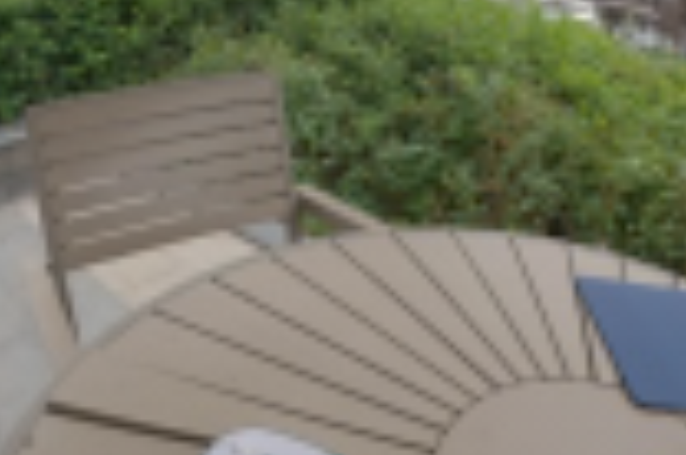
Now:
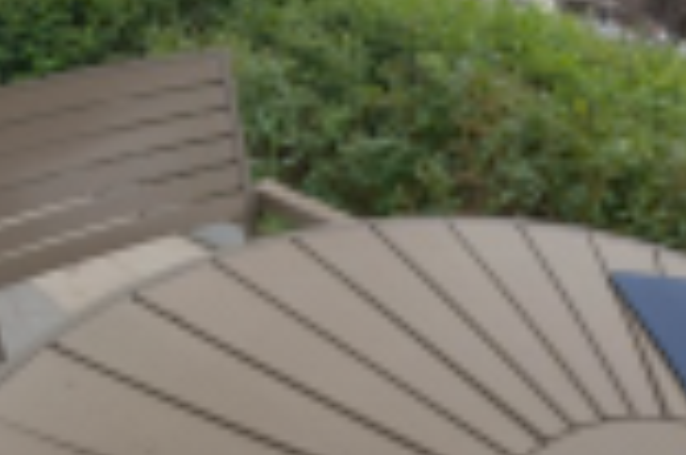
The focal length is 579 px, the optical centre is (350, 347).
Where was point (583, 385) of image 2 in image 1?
[536, 358]
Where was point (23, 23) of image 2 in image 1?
[74, 17]
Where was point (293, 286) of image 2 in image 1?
[332, 279]
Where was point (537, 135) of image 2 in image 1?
[558, 148]
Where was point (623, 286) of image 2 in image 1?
[584, 289]
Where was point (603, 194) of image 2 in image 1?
[616, 206]
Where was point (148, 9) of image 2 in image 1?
[194, 9]
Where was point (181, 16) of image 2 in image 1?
[226, 16]
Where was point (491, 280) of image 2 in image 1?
[480, 280]
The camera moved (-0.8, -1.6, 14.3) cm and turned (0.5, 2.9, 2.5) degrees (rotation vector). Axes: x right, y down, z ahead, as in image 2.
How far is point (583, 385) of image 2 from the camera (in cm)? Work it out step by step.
In image 1: (536, 358)
Lens distortion: too large to triangulate
Depth ~ 31.9 cm
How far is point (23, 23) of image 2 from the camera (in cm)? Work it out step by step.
In image 1: (74, 17)
Lens distortion: too large to triangulate
Depth ~ 223.0 cm
